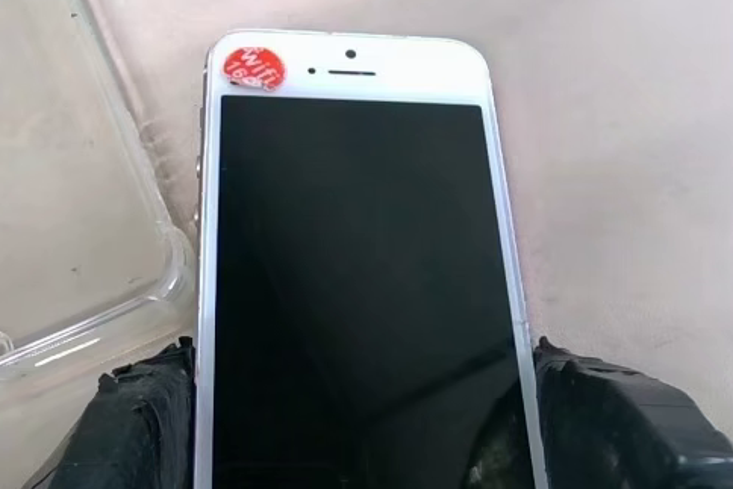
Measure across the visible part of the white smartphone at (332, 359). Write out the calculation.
Real size ≈ 5.5 cm
Endpoints: (199, 359), (530, 359)
Size in the image = 530 − 199 = 331 px
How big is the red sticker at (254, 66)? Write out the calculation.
Real size ≈ 1.2 cm
Endpoints: (226, 61), (284, 72)
Size in the image = √((284 − 226)² + (72 − 61)²) = 59 px
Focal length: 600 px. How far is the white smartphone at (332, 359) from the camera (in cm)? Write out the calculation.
Depth = focal length × real size / size in the image = 600 × 5.5 / 331 = 10.0 cm
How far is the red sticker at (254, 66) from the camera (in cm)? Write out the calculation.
Depth = focal length × real size / size in the image = 600 × 1.2 / 59 = 12.2 cm
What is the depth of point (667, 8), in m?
0.138
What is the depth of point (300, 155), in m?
0.113
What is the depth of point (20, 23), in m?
0.136
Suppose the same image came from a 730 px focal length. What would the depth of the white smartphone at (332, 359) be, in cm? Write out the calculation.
Depth = focal length × real size / size in the image = 730 × 5.5 / 331 = 12.1 cm
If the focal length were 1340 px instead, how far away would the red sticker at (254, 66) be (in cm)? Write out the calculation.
Depth = focal length × real size / size in the image = 1340 × 1.2 / 59 = 27.3 cm
